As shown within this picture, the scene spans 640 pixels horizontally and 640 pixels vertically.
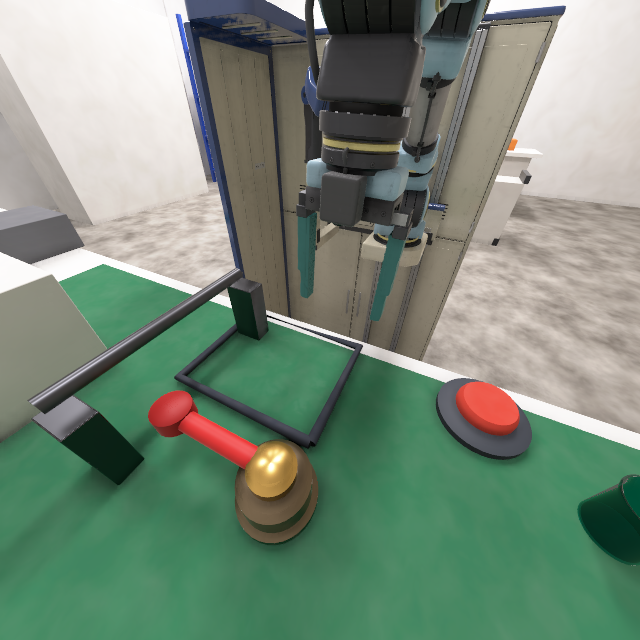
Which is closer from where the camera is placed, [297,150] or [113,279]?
[113,279]

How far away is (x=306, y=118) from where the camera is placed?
0.62 metres

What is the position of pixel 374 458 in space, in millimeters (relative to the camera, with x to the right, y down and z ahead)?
(82, 209, 385)

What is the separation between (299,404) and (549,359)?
6.713 feet

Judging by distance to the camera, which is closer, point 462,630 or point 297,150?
point 462,630

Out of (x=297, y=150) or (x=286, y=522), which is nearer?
(x=286, y=522)

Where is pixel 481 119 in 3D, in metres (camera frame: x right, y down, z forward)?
(0.432, -0.536, 0.682)

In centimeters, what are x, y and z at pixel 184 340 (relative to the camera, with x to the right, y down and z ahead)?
(-30.5, 4.6, 57.3)

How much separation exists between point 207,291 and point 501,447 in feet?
1.71

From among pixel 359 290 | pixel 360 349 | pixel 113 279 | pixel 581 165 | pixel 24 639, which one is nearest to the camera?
pixel 24 639

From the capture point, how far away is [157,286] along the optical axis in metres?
0.74

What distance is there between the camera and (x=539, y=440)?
411 mm

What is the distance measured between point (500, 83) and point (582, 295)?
8.685 ft

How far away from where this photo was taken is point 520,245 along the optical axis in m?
3.23

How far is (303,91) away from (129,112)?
4.55 metres

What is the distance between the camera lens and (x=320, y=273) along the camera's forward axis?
47.45 inches

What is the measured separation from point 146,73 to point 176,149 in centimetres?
90.6

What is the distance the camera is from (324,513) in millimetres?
331

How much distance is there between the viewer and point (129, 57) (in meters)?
3.34

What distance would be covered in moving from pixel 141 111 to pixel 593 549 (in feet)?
17.91

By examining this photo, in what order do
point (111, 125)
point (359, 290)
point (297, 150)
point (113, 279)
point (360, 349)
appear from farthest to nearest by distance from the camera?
point (111, 125) > point (359, 290) > point (297, 150) > point (113, 279) > point (360, 349)

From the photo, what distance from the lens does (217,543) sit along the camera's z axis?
1.007ft

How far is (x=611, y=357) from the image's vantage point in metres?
1.75
